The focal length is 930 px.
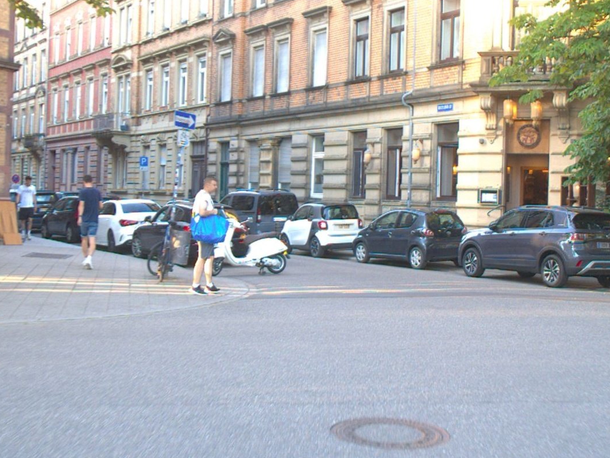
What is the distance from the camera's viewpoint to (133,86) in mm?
50051

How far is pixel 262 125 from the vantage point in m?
37.6

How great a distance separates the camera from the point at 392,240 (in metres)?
24.2

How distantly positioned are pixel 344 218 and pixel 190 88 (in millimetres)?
19285

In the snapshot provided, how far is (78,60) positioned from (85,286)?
152 ft

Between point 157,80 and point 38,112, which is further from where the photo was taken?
point 38,112

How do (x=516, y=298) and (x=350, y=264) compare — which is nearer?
(x=516, y=298)

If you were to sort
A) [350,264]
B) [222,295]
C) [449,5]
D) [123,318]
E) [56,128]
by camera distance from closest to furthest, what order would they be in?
1. [123,318]
2. [222,295]
3. [350,264]
4. [449,5]
5. [56,128]

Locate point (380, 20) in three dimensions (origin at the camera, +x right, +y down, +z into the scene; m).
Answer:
(2.48, -6.58, 30.73)

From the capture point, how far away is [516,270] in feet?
66.4

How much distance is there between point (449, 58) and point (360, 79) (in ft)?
14.9

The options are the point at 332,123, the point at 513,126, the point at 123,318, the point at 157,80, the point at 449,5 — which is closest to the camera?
the point at 123,318

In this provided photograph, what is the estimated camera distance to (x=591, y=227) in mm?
18678

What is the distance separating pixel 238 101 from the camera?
128 feet

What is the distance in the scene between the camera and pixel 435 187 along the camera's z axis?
28.1 m

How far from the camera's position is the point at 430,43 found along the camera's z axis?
28.1m

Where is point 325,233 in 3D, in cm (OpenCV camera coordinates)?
(57, 13, 2682)

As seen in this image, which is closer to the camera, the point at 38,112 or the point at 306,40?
the point at 306,40

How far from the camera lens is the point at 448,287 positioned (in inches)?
681

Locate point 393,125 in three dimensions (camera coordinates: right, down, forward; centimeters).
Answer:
(282, -316, 2991)

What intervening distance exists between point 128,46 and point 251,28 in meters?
13.8

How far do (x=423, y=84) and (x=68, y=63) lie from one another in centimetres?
3821

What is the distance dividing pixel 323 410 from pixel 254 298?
8.35 metres
